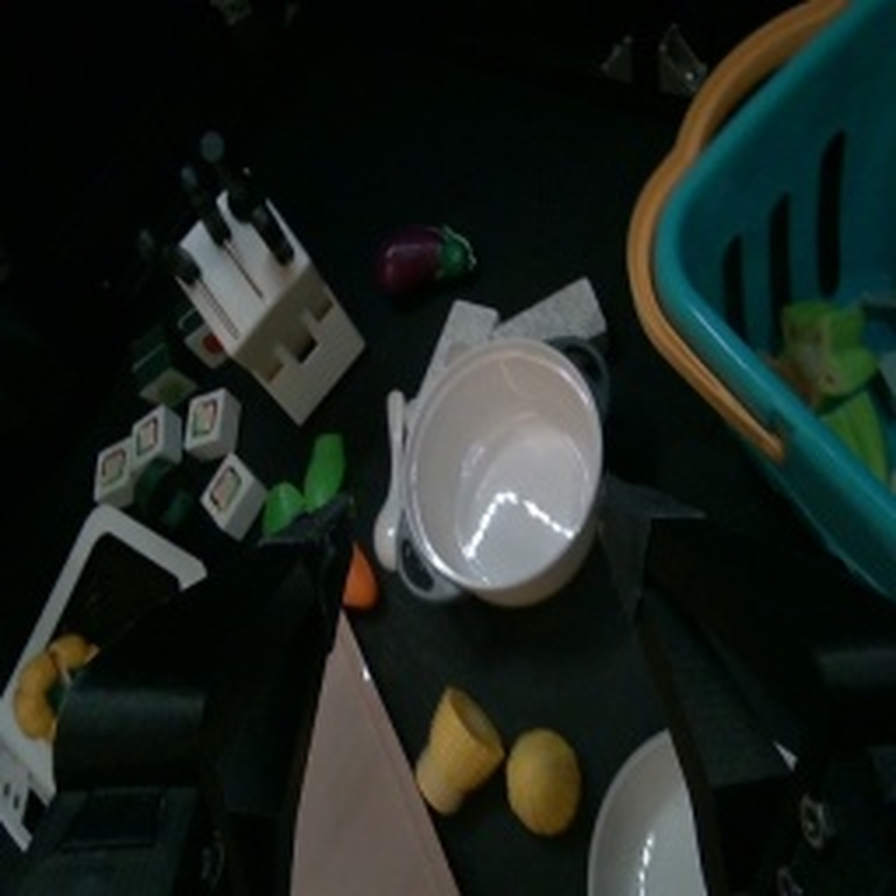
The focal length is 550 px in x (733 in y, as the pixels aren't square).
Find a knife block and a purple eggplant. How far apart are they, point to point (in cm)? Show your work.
Knife block: pixel (274, 309), depth: about 36.0 cm
Purple eggplant: pixel (425, 253), depth: about 42.9 cm
Difference across the image: about 10.6 cm
Depth difference = 42.9 - 36.0 = 6.9 cm
Total distance = sqrt(difference across the image^2 + depth difference^2) = sqrt(10.6^2 + 6.9^2) = 12.6 cm
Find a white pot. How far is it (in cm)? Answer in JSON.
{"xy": [509, 474], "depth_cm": 36.5}
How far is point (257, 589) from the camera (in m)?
0.095
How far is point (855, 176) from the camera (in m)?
0.282
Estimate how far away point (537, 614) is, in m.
0.334
